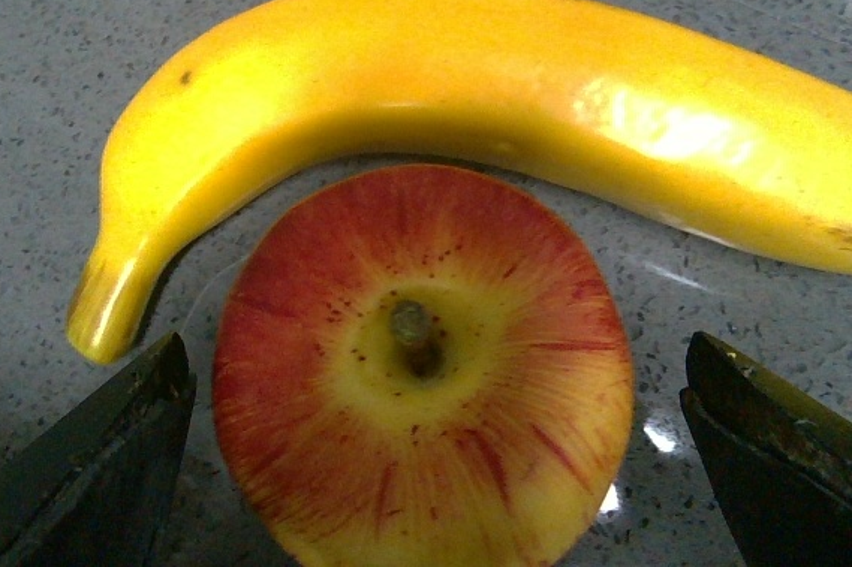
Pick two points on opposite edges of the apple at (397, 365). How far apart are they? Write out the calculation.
Actual size ≈ 6.1 cm
Endpoints: (214, 365), (631, 365)
Size in pixels = 631 − 214 = 417 px
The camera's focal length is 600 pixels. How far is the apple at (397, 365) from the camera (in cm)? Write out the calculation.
Distance from the camera = focal length × actual size / size in pixels = 600 × 6.1 / 417 = 8.8 cm
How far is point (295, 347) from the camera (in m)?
0.089
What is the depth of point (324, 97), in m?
0.130
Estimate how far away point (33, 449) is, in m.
0.070
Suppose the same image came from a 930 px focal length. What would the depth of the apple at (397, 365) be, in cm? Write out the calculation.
Distance from the camera = focal length × actual size / size in pixels = 930 × 6.1 / 417 = 13.6 cm
